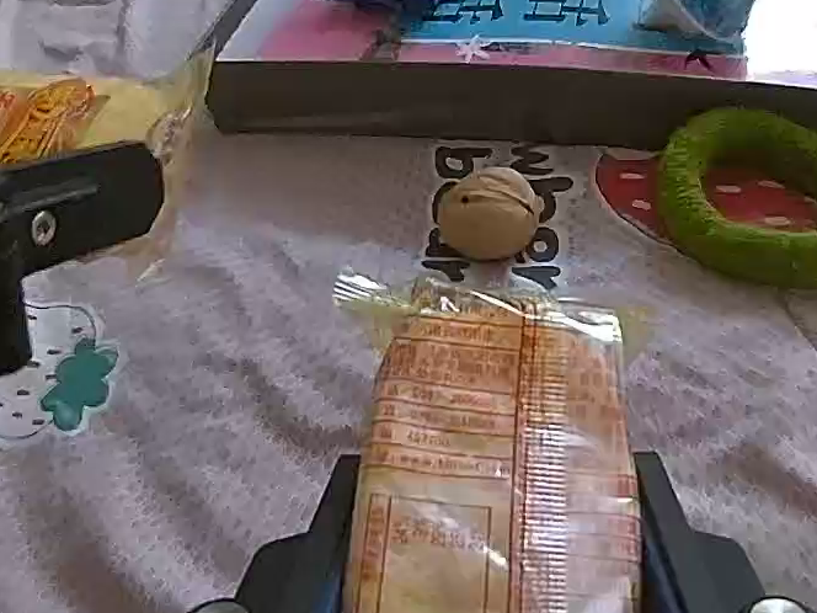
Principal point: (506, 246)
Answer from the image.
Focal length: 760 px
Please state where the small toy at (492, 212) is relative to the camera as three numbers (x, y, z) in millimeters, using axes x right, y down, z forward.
(-3, -23, 247)
